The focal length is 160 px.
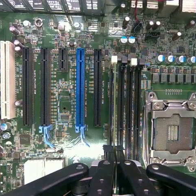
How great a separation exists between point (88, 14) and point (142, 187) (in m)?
0.19

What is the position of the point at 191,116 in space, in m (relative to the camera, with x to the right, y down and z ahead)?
(0.117, 0.023, 0.192)

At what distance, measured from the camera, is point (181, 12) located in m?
0.17

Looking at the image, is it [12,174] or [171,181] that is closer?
[171,181]

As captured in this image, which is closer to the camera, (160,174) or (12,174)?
(160,174)

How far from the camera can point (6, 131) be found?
0.20 metres

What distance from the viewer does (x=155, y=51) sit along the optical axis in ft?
0.65

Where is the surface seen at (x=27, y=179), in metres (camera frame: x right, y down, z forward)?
(-0.083, 0.095, 0.190)

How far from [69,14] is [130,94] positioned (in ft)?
0.40

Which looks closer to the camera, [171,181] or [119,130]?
[171,181]

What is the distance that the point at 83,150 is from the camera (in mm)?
200

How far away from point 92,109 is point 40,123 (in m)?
0.07

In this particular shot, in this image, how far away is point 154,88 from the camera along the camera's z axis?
0.20 metres

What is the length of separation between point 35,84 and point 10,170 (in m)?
0.11

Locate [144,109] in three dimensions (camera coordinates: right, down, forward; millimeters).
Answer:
(58, 14, 198)

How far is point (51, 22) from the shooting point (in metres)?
0.20

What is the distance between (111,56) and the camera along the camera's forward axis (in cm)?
19.7

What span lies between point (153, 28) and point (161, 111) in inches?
4.00

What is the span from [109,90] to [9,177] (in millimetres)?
163

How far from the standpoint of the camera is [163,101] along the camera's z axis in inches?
7.66

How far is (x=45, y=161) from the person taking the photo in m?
0.19
